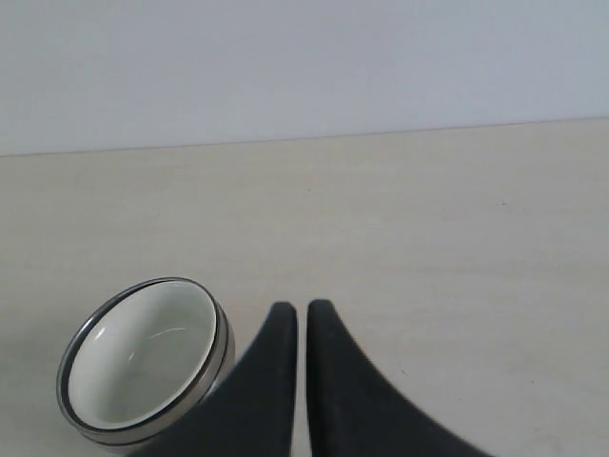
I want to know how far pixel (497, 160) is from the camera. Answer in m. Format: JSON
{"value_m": 0.561}

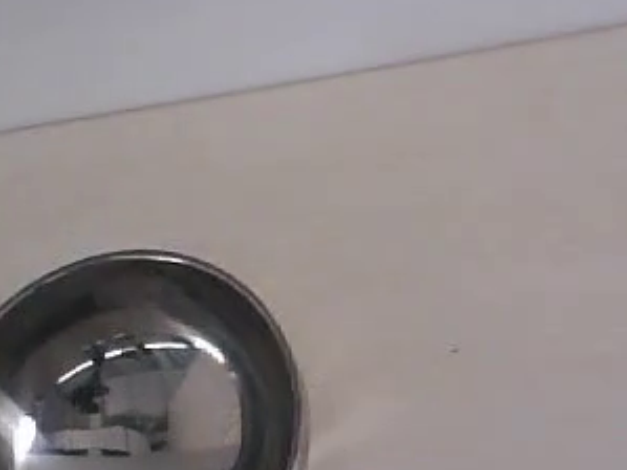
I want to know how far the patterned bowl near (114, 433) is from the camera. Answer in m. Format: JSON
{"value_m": 0.376}

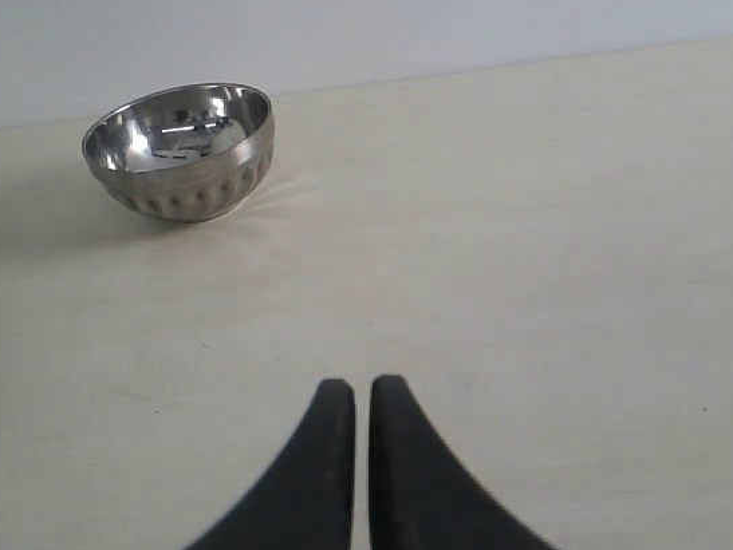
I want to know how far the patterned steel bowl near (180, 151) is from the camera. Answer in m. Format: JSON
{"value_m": 0.502}

